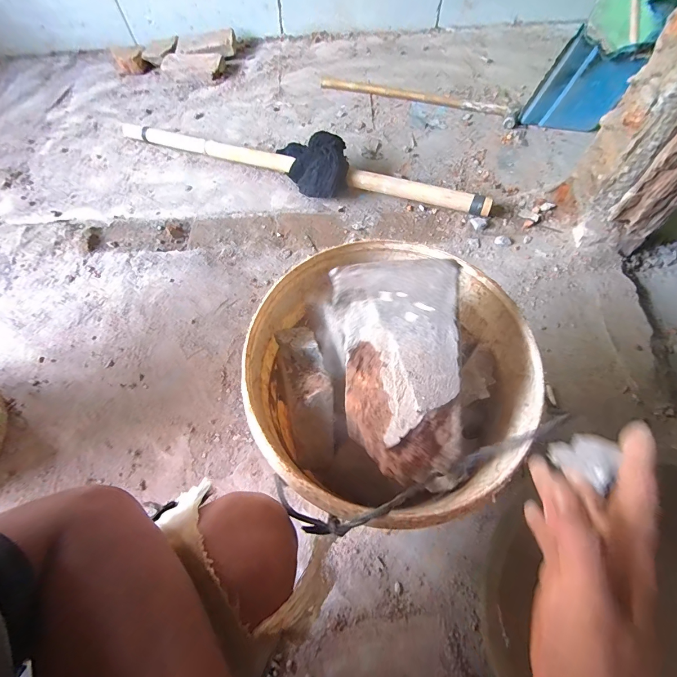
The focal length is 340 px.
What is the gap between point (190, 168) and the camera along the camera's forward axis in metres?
1.041

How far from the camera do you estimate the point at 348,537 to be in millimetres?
589

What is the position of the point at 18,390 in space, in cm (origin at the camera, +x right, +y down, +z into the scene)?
(-64.7, 10.5, 69.1)

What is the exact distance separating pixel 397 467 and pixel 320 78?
1353 millimetres

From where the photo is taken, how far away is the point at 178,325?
0.757 metres

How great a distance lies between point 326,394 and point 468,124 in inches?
43.59

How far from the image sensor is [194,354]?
73.7cm

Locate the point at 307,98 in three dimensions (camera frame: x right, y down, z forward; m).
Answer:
(-0.106, -0.818, 1.165)

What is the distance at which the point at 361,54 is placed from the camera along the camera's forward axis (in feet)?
4.126

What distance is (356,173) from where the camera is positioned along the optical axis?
2.973 feet

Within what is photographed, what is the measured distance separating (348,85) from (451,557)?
137.9 cm

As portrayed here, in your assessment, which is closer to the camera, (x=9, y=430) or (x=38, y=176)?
(x=9, y=430)

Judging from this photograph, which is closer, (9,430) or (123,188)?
(9,430)

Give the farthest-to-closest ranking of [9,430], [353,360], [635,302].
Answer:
[635,302] > [9,430] > [353,360]

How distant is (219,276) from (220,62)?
2.985 feet

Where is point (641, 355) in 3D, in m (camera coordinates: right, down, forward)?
(0.614, 0.034, 0.692)

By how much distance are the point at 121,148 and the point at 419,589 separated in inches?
55.07

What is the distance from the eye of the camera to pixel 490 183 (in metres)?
0.958

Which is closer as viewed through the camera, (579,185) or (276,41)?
(579,185)

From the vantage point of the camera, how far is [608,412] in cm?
66.0

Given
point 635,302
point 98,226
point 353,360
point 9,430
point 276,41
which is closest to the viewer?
point 353,360

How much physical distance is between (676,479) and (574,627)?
0.508 metres

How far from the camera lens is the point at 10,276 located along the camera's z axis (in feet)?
2.657
